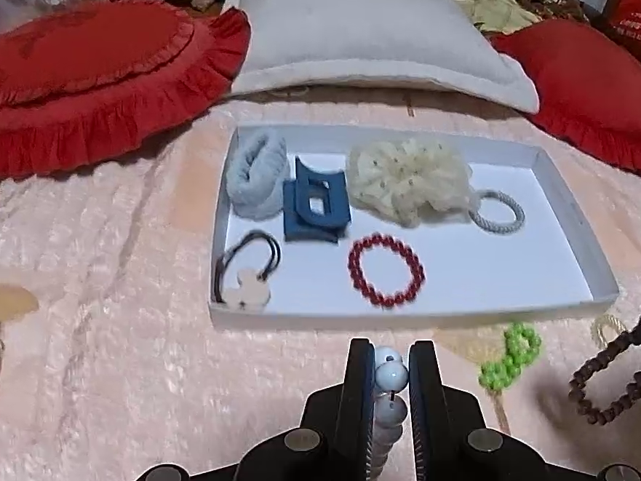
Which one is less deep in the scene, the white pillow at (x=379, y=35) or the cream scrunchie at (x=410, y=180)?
cream scrunchie
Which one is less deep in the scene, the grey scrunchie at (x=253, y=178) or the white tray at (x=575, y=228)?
grey scrunchie
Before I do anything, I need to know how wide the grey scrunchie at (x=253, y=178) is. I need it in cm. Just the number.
5.2
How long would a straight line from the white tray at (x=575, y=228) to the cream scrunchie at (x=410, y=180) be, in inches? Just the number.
7.1
